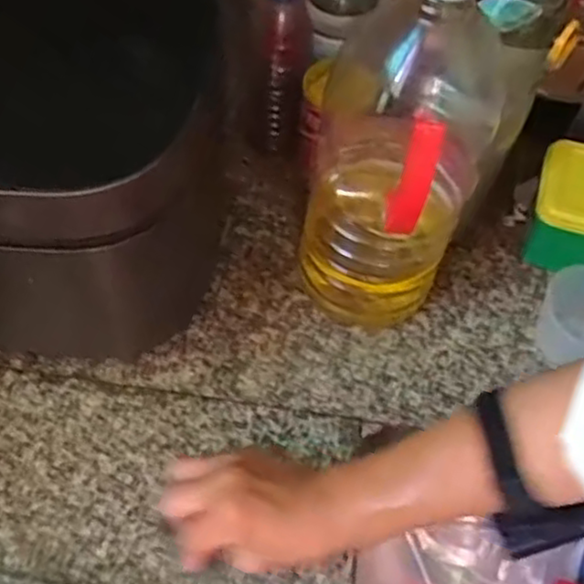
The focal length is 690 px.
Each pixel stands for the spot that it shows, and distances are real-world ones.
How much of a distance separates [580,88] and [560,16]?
0.720 ft

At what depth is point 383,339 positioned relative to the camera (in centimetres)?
61.4

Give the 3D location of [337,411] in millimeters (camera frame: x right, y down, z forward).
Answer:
(36, 97, 575)

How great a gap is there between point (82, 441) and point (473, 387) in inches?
12.78

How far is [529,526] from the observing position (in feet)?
1.444

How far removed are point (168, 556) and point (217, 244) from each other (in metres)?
0.276

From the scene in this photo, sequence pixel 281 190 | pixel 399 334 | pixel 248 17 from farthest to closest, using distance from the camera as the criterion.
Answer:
pixel 248 17, pixel 281 190, pixel 399 334

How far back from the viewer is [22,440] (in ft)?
1.764

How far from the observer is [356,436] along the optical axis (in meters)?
0.565

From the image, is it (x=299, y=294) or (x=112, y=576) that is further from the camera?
(x=299, y=294)

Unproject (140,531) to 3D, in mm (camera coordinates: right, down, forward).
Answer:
(-114, 178, 513)

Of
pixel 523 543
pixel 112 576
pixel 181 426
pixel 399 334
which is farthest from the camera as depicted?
pixel 399 334

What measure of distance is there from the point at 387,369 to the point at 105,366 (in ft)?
0.782

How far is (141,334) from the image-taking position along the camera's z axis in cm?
58.6

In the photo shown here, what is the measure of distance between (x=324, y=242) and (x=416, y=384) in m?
0.145

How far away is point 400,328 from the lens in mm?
621

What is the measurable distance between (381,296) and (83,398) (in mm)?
259

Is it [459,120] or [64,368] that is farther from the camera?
[64,368]

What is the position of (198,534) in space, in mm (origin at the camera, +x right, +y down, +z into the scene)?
(-62, 159, 459)

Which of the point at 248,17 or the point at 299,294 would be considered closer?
the point at 299,294

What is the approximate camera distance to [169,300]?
0.599 m

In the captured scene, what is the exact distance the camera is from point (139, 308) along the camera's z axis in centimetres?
58.6

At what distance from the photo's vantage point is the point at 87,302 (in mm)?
565
